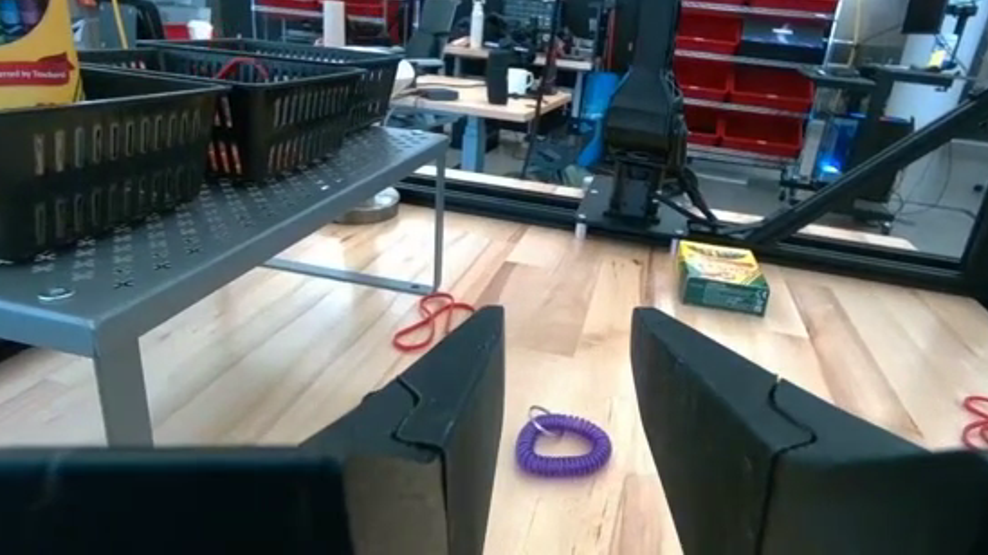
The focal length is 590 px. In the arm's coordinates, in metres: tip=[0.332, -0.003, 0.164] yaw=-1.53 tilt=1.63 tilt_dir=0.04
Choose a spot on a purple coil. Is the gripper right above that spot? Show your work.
Purple coil: pixel (547, 465)
Where the gripper would land: below the image
Offset right in the image ≈ 0.019 m
Offset up in the image ≈ 0.167 m
Image right, in the arm's axes = (cos(yaw), sin(yaw)) = (cos(-1.53), sin(-1.53)) = (0.041, -0.999)
Image up, in the arm's axes = (-sin(yaw), cos(yaw)) = (0.999, 0.041)
Move = offset right × image right + offset up × image up = 0.019 × (0.041, -0.999) + 0.167 × (0.999, 0.041) = (0.168, -0.012) m
Target = tip + move = (0.332, -0.003) + (0.168, -0.012) = (0.500, -0.015) m
Distance to move = √(0.168² + (-0.012)²) = 0.168 m
Lined up (within 0.02 m)? 0.168 ≥ 0.02, so no
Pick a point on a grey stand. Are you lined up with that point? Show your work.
Grey stand: pixel (74, 303)
Where the gripper would land: below the image
Offset right in the image ≈ -0.144 m
Offset up in the image ≈ 0.063 m
Image right, in the arm's axes = (cos(yaw), sin(yaw)) = (cos(-1.53), sin(-1.53)) = (0.041, -0.999)
Image up, in the arm's axes = (-sin(yaw), cos(yaw)) = (0.999, 0.041)
Move = offset right × image right + offset up × image up = -0.144 × (0.041, -0.999) + 0.063 × (0.999, 0.041) = (0.057, 0.146) m
Target = tip + move = (0.332, -0.003) + (0.057, 0.146) = (0.389, 0.143) m
Distance to move = √(0.057² + 0.146²) = 0.157 m
Lined up (within 0.02 m)? 0.157 ≥ 0.02, so no
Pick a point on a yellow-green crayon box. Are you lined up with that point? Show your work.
Yellow-green crayon box: pixel (6, 53)
Where the gripper would land: below the image
Offset right in the image ≈ -0.216 m
Offset up in the image ≈ 0.137 m
Image right, in the arm's axes = (cos(yaw), sin(yaw)) = (cos(-1.53), sin(-1.53)) = (0.041, -0.999)
Image up, in the arm's axes = (-sin(yaw), cos(yaw)) = (0.999, 0.041)
Move = offset right × image right + offset up × image up = -0.216 × (0.041, -0.999) + 0.137 × (0.999, 0.041) = (0.128, 0.221) m
Target = tip + move = (0.332, -0.003) + (0.128, 0.221) = (0.460, 0.218) m
Distance to move = √(0.128² + 0.221²) = 0.255 m
Lined up (within 0.02 m)? 0.255 ≥ 0.02, so no
